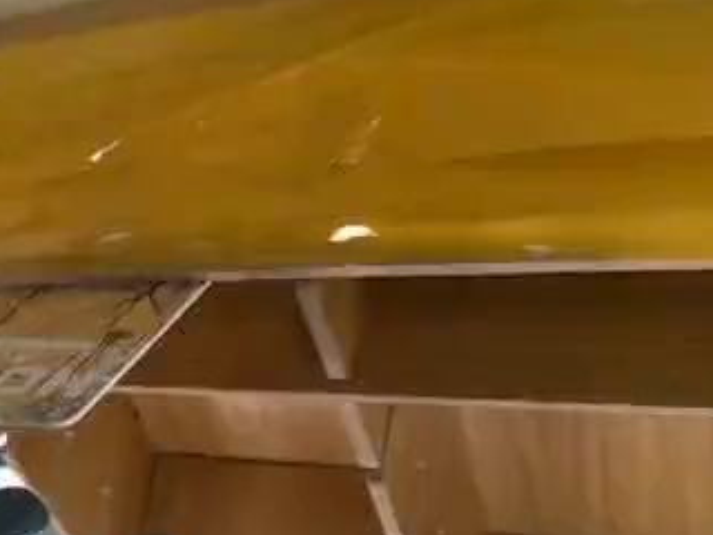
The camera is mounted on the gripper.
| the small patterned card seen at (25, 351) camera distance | 0.159 m. |
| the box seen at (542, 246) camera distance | 0.149 m. |
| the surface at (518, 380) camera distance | 0.171 m. |
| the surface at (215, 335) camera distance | 0.195 m. |
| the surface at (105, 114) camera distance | 0.192 m. |
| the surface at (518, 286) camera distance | 0.181 m. |
